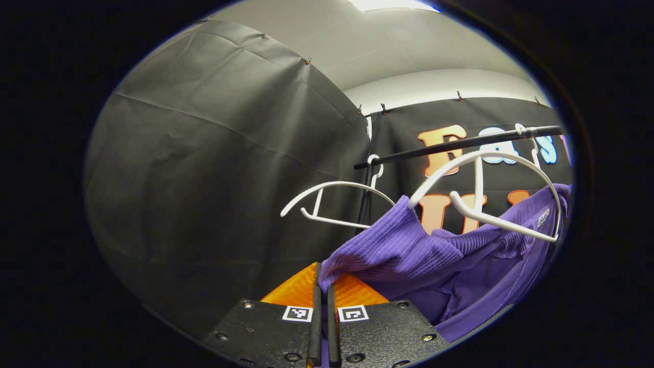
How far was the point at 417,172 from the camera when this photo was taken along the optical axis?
73.8cm

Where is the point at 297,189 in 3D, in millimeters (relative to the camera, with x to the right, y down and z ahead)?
(-96, 11, 535)

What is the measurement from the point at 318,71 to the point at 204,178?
2.685 ft

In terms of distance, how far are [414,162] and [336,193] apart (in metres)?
0.457

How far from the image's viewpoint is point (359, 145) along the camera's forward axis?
2.947 ft

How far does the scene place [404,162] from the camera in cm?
81.0

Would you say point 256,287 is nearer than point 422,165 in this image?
Yes

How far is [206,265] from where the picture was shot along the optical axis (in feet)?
0.899

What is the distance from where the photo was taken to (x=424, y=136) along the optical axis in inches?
29.09

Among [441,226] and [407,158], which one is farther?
[441,226]

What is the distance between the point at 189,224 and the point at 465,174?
0.989 metres

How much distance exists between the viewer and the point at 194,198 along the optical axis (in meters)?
0.281

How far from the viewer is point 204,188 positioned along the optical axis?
0.305 m

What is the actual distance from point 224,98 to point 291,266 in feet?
2.061

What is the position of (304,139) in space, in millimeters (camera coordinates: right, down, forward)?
(-81, -198, 578)

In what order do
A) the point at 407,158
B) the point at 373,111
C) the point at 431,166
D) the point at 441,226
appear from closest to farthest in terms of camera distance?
the point at 407,158 → the point at 441,226 → the point at 431,166 → the point at 373,111

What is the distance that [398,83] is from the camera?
4.978 ft

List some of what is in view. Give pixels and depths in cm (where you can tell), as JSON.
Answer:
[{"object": "black rail", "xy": [460, 145], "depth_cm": 20.6}, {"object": "black upright post", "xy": [364, 199], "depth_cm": 38.2}, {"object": "white hanger", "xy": [485, 168]}, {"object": "purple ribbed knit garment", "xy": [434, 255]}]
